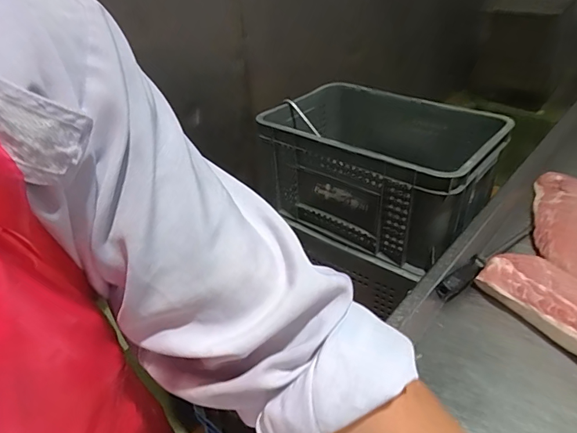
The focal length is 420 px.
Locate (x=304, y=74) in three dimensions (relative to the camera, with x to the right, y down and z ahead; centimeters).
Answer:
(4.9, -43.6, 127.4)

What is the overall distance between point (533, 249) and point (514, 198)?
0.209 meters

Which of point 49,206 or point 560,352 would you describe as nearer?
point 49,206

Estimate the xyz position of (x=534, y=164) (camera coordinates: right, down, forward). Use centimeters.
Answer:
(69.0, -14.6, 116.6)

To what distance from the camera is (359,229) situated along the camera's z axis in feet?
3.178

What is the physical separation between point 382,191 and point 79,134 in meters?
0.747

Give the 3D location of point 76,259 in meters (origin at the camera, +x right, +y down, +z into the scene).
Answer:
(-0.127, 0.026, 0.249)

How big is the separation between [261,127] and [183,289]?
30.67 inches

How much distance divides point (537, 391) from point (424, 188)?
38.0 centimetres

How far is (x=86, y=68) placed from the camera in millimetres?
212

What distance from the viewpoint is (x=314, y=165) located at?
3.134ft

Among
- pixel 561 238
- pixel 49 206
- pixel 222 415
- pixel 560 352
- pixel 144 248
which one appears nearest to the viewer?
pixel 49 206

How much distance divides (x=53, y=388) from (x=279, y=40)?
4.021 feet

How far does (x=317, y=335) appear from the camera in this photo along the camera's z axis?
286 mm

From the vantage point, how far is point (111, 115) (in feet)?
0.714

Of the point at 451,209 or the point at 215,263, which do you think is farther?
the point at 451,209

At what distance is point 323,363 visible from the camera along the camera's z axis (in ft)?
0.901

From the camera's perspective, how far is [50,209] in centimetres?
20.5

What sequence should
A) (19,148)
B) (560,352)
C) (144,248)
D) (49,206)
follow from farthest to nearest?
(560,352) → (144,248) → (49,206) → (19,148)

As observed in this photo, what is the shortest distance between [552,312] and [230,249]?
1.960 ft

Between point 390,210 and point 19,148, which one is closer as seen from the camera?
point 19,148

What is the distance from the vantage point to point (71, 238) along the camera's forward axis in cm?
22.7

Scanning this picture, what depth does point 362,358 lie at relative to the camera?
0.279 m
